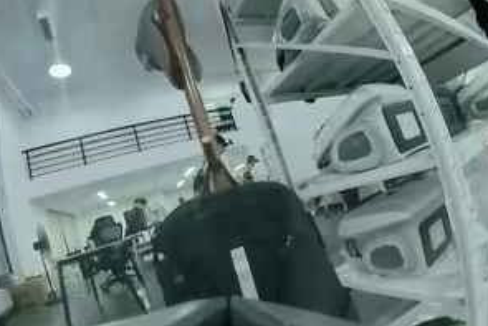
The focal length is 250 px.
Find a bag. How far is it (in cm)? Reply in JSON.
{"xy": [260, 219], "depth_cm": 39.9}
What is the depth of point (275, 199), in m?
0.389
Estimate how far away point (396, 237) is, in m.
0.649
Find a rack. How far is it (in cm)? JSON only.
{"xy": [407, 30], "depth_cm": 69.3}
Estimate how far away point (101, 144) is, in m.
5.751
